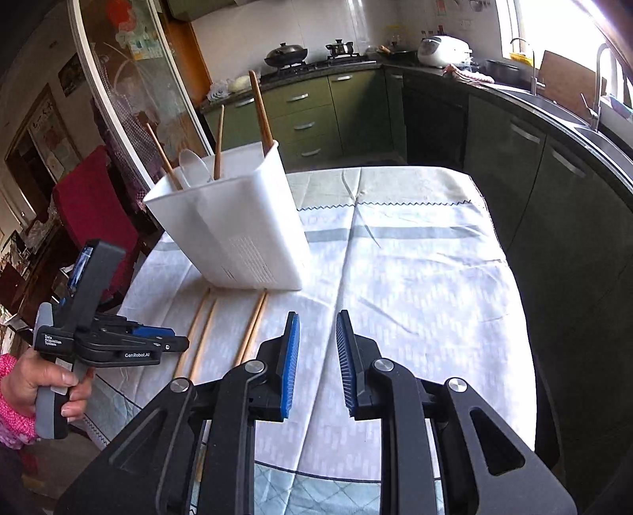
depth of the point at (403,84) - 1.074 meters
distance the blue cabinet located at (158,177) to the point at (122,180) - no blue cabinet visible
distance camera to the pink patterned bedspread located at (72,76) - pink patterned bedspread not visible
